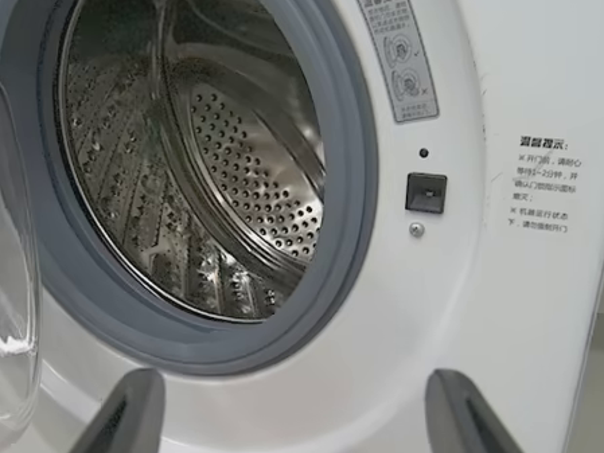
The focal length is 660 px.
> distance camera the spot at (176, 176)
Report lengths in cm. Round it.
Approx. 80 centimeters
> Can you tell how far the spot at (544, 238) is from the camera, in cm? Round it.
Approx. 35 centimeters
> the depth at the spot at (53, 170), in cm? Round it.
Approx. 57 centimeters
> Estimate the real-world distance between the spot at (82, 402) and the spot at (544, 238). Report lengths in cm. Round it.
Approx. 42 centimeters
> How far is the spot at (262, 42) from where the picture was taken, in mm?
Approx. 723 millimeters
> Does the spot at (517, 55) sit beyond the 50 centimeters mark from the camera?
No
